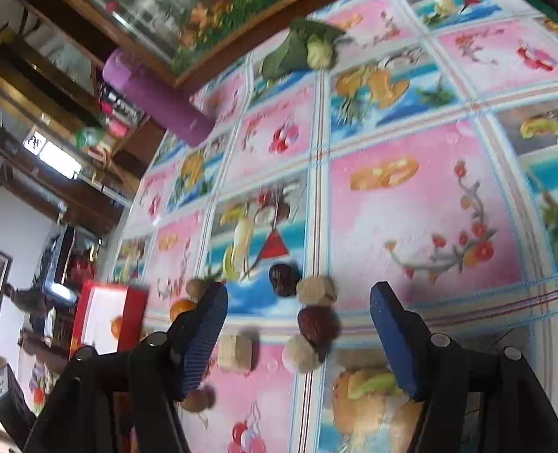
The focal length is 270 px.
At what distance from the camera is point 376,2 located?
27.9 cm

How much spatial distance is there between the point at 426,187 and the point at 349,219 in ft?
0.196

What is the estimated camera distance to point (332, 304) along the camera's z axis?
16.9cm

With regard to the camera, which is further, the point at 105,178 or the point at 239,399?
the point at 105,178

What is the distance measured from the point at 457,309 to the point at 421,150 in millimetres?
118

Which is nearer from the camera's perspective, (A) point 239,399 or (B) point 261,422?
(B) point 261,422

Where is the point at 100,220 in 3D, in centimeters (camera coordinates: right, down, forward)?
(-265.4, -6.8, 334.1)

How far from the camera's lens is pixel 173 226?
1.196 feet

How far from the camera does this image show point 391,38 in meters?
0.260

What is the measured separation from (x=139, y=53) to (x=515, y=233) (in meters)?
1.657

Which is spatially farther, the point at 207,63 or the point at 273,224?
the point at 207,63

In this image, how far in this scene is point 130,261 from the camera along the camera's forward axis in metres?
0.421

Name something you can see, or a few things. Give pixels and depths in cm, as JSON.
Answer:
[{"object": "dark date", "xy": [318, 326], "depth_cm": 15.7}]

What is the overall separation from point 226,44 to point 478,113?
4.090 ft

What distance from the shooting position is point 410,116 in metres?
0.192

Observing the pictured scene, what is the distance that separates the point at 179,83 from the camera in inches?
49.87

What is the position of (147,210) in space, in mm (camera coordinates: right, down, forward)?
(-250, -29, 466)

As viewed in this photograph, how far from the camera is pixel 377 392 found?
0.124 metres
